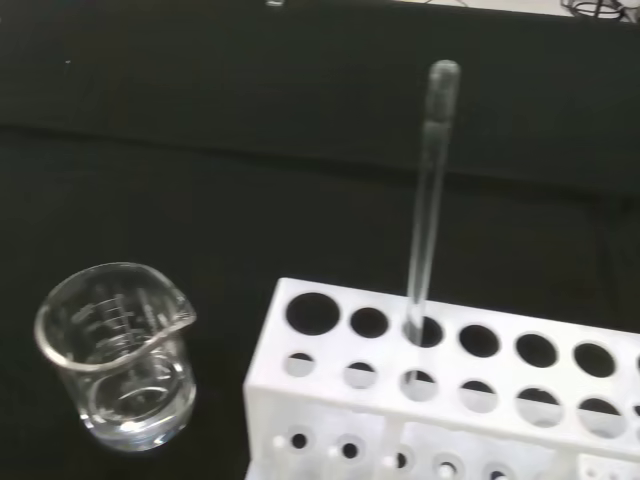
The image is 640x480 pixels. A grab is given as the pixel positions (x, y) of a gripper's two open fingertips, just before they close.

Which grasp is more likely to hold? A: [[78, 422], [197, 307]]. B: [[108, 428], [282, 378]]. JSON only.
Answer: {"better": "A", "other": "slips"}

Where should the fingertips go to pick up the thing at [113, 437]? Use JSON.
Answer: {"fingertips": [[37, 379], [204, 312]]}

